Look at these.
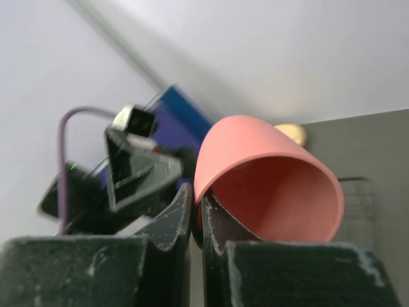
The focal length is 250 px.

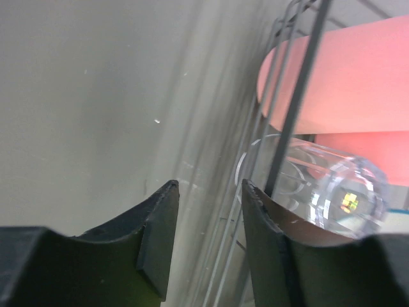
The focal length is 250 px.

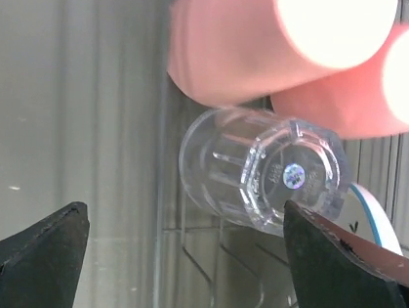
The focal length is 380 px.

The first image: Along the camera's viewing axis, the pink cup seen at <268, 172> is 7.5 inches out.
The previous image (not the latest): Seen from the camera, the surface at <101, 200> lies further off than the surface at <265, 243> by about 5.0 inches.
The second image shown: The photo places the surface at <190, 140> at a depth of 9.2 inches.
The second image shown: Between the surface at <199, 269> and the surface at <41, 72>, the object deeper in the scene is the surface at <199, 269>.
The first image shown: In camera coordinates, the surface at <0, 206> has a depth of 25.3 inches.
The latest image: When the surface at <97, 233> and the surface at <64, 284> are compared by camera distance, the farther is the surface at <97, 233>.
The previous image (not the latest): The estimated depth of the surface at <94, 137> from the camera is 8.0 inches.
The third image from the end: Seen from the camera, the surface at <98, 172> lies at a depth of 27.4 inches.
